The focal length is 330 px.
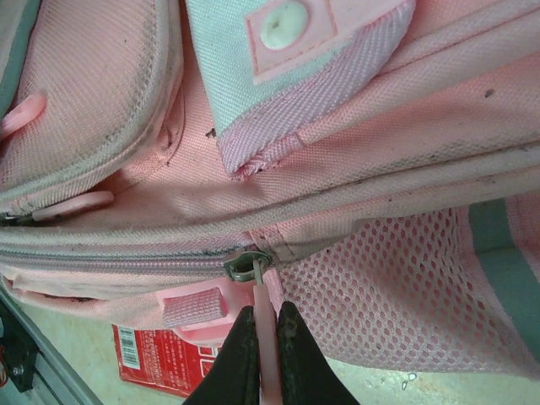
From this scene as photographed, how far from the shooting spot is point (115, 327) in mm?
309

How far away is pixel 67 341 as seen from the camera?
368 mm

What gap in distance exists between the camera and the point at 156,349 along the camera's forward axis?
0.905 feet

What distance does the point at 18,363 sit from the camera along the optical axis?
41.2 centimetres

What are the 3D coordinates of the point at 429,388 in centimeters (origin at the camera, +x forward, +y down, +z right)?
(16.3, 9.3, 7.9)

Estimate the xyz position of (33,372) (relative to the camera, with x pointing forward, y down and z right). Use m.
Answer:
(0.411, 0.215, -0.299)

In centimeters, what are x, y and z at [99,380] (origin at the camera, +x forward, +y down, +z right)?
(33.5, 18.4, -17.7)

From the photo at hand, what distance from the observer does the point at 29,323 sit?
0.417 metres

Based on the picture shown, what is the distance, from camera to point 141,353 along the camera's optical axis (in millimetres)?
288

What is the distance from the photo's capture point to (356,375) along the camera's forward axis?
18.4cm

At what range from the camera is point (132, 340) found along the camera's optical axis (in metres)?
0.295

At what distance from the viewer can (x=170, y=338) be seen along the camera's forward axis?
0.865 feet
